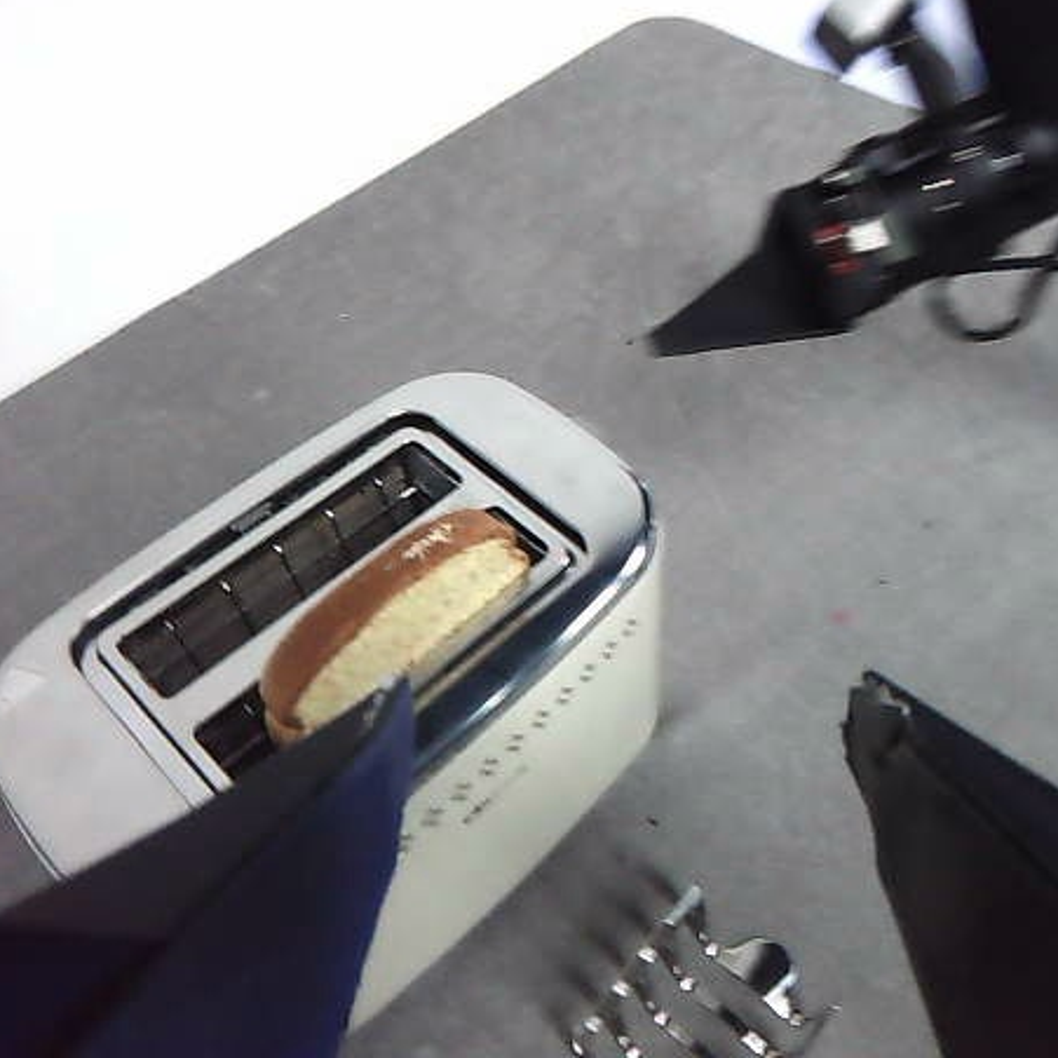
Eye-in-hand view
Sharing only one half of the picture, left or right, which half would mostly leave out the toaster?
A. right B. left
A.
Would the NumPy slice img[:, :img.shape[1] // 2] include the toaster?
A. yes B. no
A.
